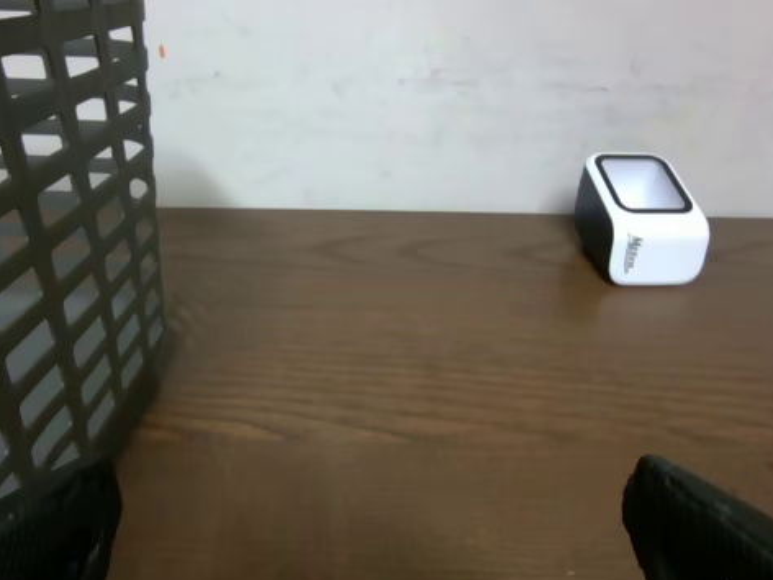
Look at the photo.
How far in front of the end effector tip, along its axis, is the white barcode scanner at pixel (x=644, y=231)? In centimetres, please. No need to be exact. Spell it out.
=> Thirty-seven centimetres
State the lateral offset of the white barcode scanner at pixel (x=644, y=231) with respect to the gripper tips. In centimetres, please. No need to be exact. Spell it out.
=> Twenty-four centimetres to the right
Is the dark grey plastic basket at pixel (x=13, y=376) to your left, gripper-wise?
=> Yes
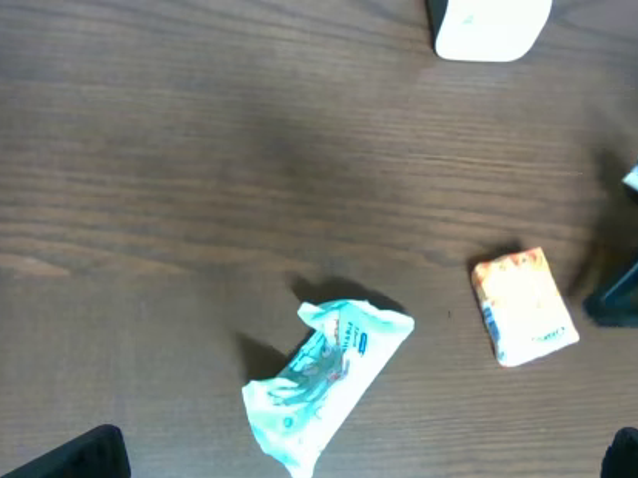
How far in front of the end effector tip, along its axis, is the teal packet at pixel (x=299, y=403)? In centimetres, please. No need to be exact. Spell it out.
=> Sixteen centimetres
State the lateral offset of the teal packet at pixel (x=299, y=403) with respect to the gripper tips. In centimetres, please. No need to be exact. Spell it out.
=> Four centimetres to the left
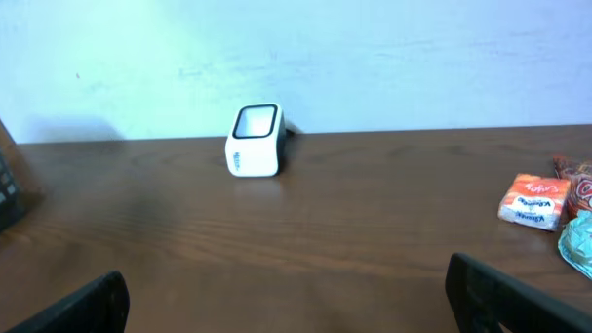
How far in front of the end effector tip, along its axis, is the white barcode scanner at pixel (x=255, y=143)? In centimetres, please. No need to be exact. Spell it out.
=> Forty-one centimetres
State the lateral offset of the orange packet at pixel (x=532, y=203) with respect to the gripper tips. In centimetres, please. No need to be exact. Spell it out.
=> Twenty-eight centimetres to the right
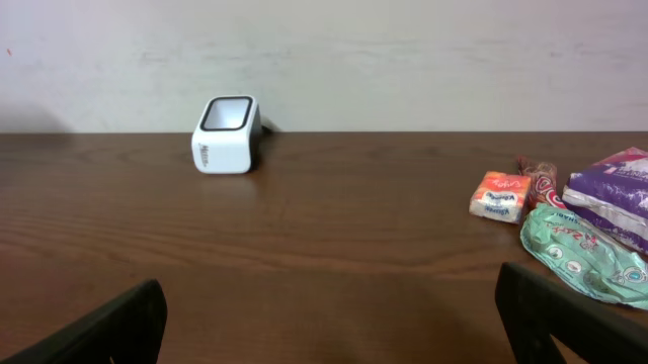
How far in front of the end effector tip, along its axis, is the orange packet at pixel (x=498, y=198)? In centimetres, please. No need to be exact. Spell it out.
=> Twenty-five centimetres
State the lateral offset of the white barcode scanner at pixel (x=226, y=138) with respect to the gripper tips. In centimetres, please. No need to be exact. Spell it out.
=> Fourteen centimetres to the left
